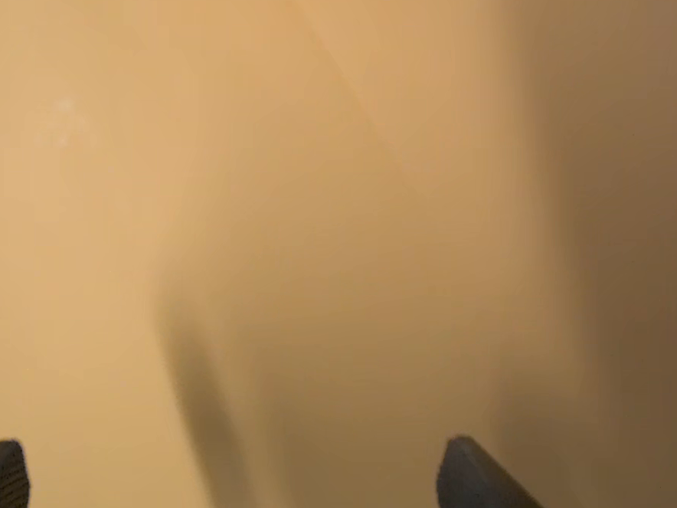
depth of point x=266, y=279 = 6 in
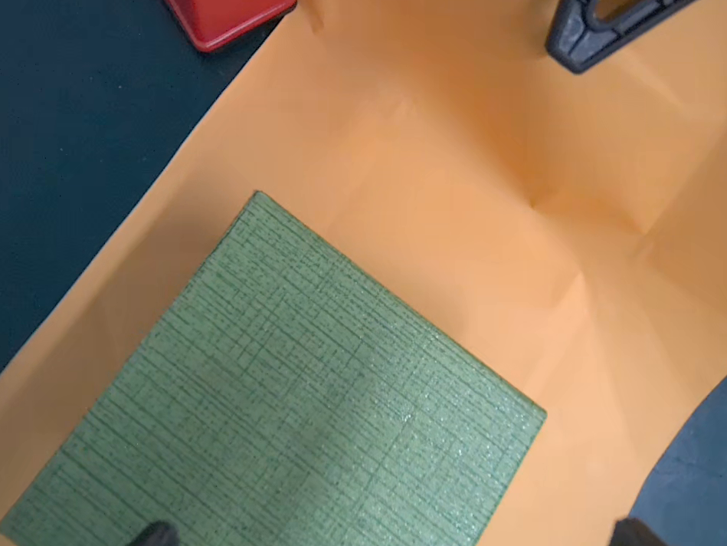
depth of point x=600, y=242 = 10 in
